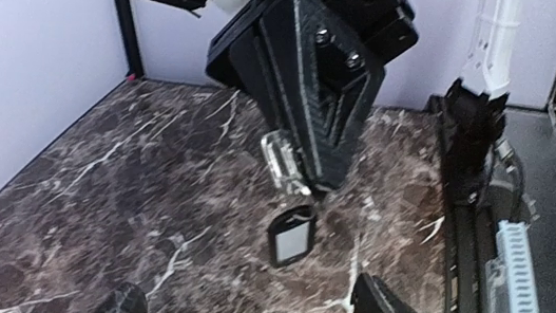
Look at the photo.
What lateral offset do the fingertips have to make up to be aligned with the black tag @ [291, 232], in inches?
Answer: right by 0.6 in
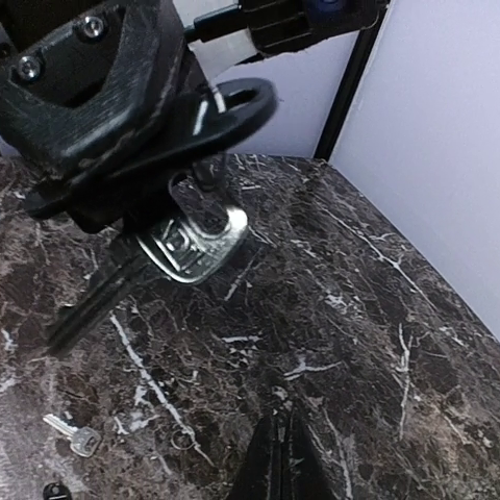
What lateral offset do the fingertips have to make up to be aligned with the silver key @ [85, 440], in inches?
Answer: left by 6.0 in
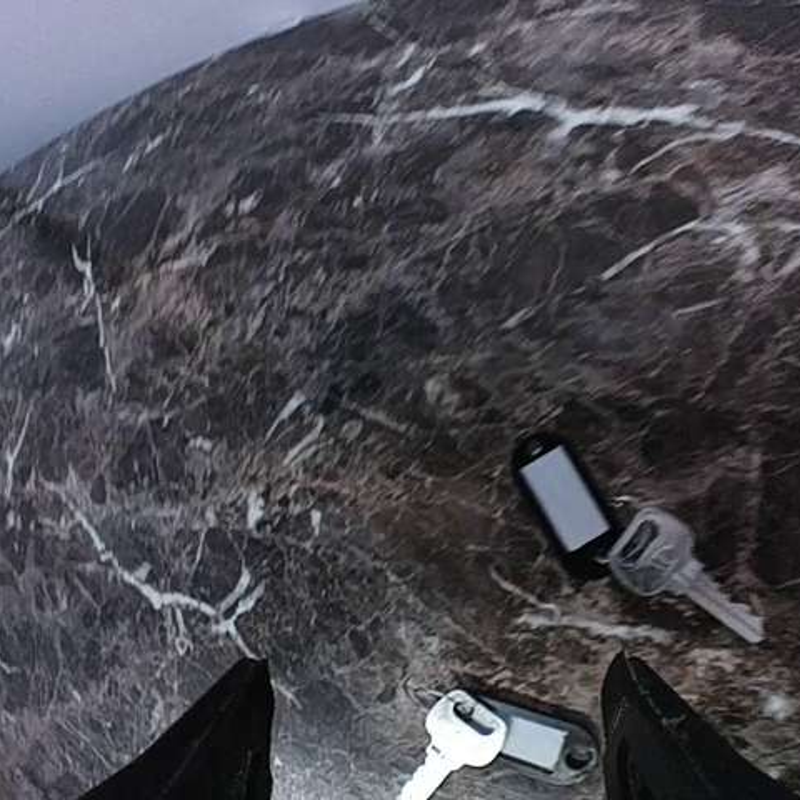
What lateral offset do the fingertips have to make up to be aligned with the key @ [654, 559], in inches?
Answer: right by 2.5 in
